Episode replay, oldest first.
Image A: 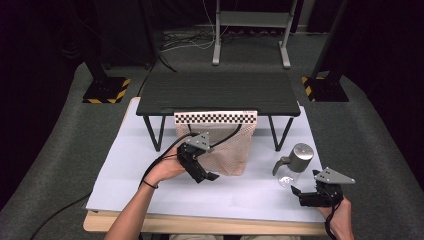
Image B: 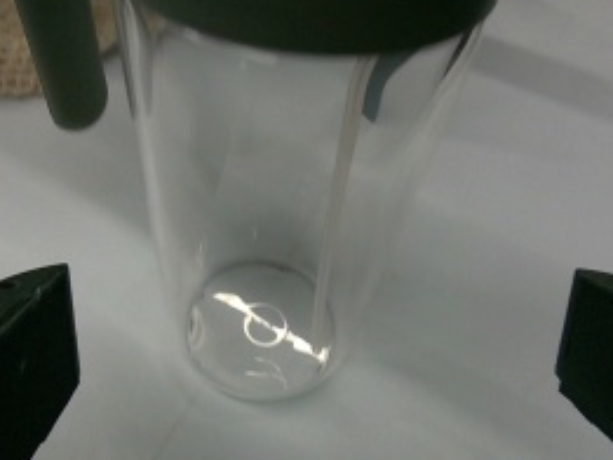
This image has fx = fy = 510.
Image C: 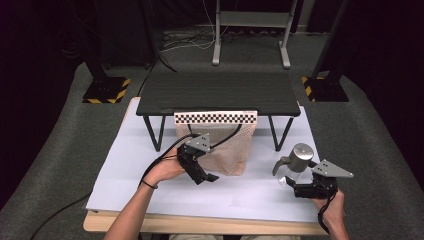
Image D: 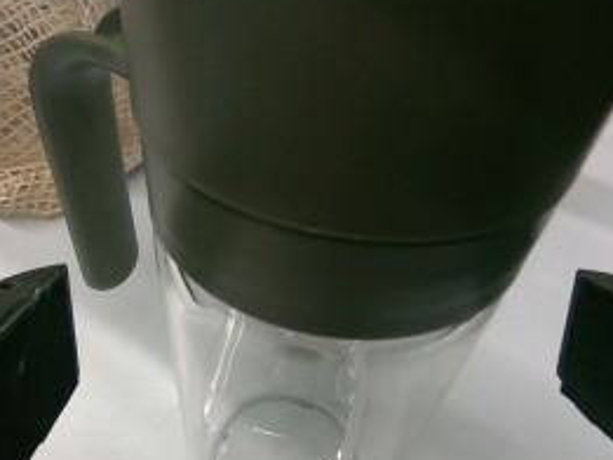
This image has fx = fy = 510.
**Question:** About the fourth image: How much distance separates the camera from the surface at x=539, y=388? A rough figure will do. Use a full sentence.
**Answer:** The camera sees the surface at x=539, y=388 at a depth of 20 cm.

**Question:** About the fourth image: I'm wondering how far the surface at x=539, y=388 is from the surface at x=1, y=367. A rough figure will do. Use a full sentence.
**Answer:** The vector from the surface at x=1, y=367 to the surface at x=539, y=388 has a length of 19 cm.

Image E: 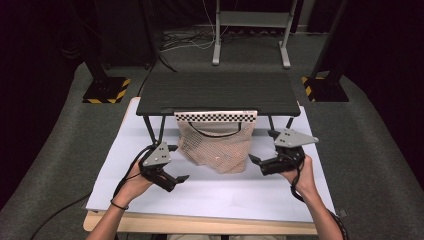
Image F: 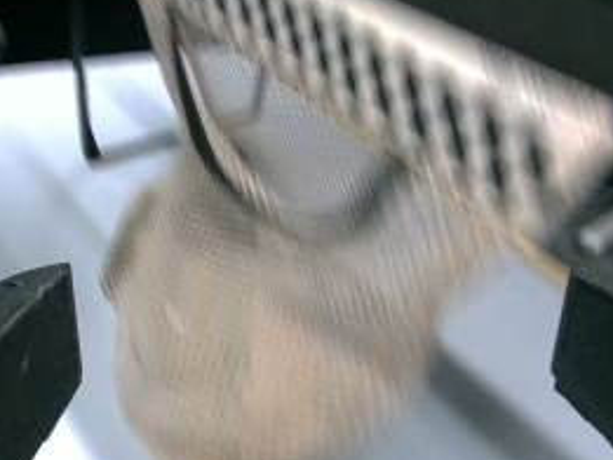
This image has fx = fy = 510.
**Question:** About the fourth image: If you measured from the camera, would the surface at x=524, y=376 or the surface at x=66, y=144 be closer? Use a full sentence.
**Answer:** Comparing how far the surface at x=524, y=376 and the surface at x=66, y=144 are from the camera, the nearer is the surface at x=66, y=144.

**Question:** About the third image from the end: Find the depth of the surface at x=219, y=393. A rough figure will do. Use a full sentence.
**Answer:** Measured from the camera, the surface at x=219, y=393 is 18 cm away.

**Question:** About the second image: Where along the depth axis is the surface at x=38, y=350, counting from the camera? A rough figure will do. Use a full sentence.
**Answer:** Looking through the camera, the surface at x=38, y=350 is about 7 cm away.

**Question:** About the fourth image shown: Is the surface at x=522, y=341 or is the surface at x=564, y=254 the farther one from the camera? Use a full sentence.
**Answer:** Given the surface at x=522, y=341 and the surface at x=564, y=254, the farther one from the lens is the surface at x=564, y=254.

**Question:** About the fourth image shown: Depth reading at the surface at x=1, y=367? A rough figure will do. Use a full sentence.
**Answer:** The distance from the camera to the surface at x=1, y=367 is 6 cm.

